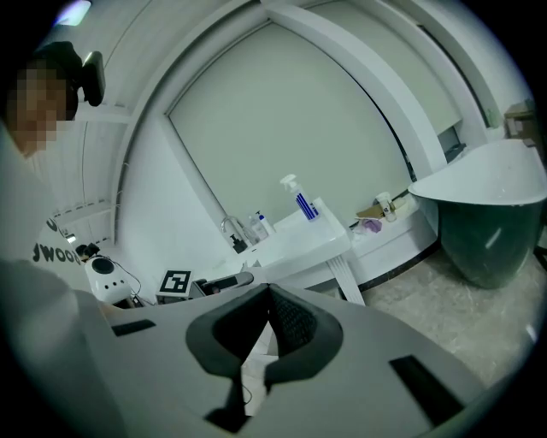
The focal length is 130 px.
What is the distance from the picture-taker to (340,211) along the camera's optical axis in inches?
35.27

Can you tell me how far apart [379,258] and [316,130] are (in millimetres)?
996

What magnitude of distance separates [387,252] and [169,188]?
1889 millimetres

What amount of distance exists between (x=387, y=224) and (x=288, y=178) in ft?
2.434

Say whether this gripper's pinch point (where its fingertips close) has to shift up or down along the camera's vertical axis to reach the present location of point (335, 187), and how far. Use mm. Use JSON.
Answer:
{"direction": "up", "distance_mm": 305}

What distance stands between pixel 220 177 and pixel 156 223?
3.492 feet

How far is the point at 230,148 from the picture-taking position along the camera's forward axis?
957 millimetres

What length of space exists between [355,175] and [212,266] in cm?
144.6

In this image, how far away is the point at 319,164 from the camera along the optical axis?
0.841m

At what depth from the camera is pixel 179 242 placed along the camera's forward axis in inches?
48.02

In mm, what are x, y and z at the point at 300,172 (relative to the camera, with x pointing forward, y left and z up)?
(889, -210, 366)

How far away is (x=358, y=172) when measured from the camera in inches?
30.90

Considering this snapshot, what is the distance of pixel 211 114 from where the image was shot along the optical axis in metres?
0.899

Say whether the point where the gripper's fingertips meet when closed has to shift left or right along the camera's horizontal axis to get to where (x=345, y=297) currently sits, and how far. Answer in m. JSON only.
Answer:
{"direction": "right", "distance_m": 0.253}

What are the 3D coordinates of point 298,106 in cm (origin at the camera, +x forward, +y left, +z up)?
(74.4, -19.9, 84.9)

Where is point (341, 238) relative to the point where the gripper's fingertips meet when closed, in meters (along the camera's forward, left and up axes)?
(0.170, -0.169, 0.017)

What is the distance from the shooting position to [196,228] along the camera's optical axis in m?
1.073

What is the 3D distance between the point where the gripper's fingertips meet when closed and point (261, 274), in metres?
0.192

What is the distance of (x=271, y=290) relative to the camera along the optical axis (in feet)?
0.327

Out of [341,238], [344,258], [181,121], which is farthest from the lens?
[181,121]

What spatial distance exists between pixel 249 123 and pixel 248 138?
0.401 ft

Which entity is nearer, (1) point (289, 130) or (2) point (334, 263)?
(2) point (334, 263)

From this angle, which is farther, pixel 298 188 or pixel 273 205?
pixel 273 205

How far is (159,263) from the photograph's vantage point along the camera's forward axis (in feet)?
5.093

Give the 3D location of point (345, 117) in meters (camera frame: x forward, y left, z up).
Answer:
(0.690, -0.526, 0.746)

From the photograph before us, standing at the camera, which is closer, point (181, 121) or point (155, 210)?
point (181, 121)

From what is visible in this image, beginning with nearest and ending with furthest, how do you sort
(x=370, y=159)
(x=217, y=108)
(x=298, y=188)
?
1. (x=298, y=188)
2. (x=370, y=159)
3. (x=217, y=108)
